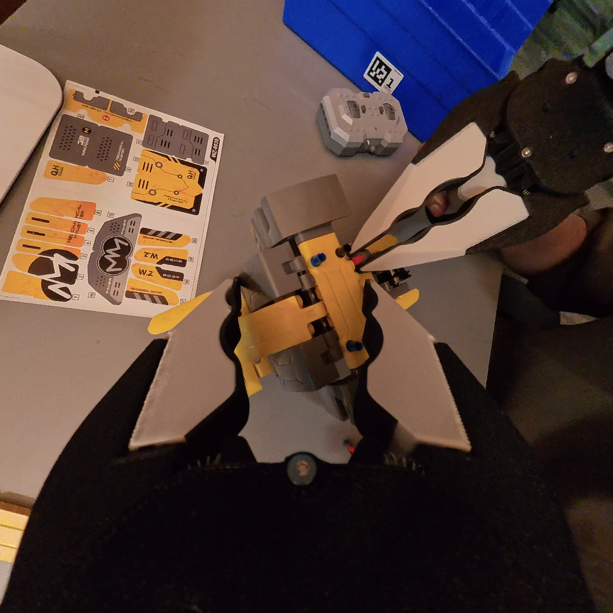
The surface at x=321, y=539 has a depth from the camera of 0.043 meters.
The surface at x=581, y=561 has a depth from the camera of 0.224 meters.
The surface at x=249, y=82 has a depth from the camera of 0.279 meters.
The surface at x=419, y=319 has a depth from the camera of 0.307 meters.
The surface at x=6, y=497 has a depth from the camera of 0.168 meters.
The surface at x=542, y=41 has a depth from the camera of 2.113 meters.
